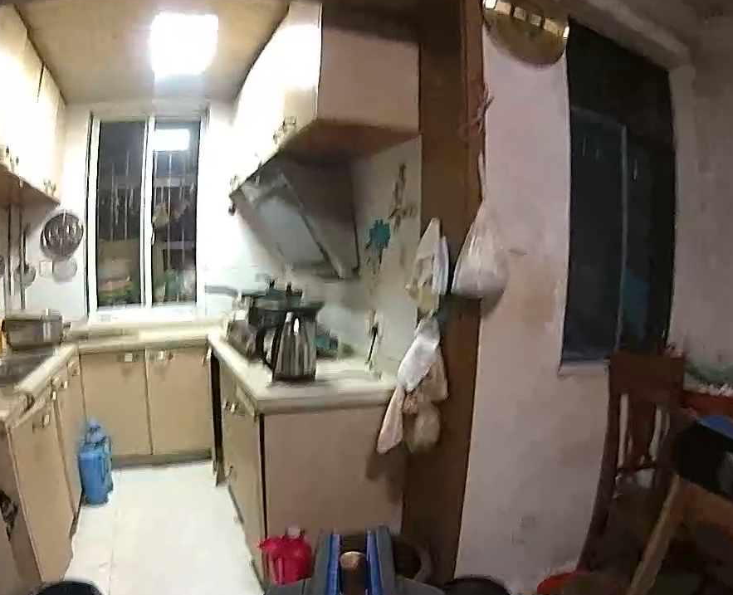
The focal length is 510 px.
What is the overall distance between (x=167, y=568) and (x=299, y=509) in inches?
27.92

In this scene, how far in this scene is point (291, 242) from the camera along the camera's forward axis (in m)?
2.605

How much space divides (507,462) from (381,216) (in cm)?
106.2

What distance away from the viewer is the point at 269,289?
2.419 metres

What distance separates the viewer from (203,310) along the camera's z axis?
3.333m

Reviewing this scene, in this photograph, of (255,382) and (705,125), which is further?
(705,125)

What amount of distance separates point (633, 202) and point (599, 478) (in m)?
1.130

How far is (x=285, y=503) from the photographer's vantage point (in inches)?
62.34

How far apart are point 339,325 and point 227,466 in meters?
0.931

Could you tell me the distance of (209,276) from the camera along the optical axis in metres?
3.349

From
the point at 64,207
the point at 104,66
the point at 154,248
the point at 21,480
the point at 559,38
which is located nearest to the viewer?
the point at 21,480

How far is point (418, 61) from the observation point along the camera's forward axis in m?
1.662

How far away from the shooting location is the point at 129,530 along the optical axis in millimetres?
2013

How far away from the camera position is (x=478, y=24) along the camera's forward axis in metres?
1.422

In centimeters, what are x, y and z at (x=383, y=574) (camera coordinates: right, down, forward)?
(0.4, 5.5, 9.2)

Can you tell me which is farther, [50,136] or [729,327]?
[50,136]

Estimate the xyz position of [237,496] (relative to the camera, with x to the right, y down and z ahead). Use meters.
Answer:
(-0.586, 0.885, 2.132)

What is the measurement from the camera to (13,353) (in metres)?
2.256

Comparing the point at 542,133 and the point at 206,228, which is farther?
the point at 206,228

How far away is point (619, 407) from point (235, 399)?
4.977 feet

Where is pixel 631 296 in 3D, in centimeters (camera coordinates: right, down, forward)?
(109.1, -5.0, 192.9)

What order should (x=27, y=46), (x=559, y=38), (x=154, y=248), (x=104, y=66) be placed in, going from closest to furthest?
(x=559, y=38) → (x=27, y=46) → (x=104, y=66) → (x=154, y=248)

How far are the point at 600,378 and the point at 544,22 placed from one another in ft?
4.227
